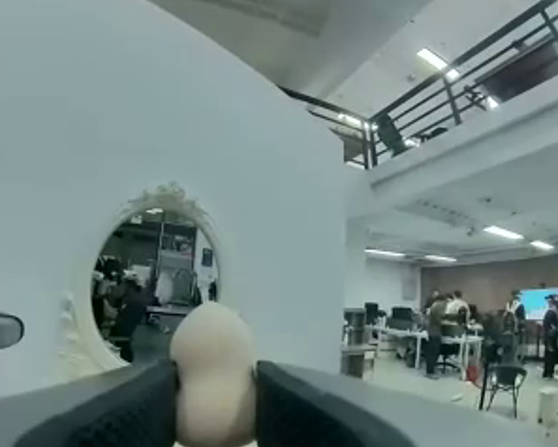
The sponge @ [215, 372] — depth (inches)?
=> About 4.1 in.
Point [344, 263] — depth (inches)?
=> About 52.3 in.
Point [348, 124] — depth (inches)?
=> About 153.4 in.
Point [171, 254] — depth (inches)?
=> About 38.2 in.
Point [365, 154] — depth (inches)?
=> About 151.0 in.
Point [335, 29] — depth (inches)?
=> About 166.3 in.
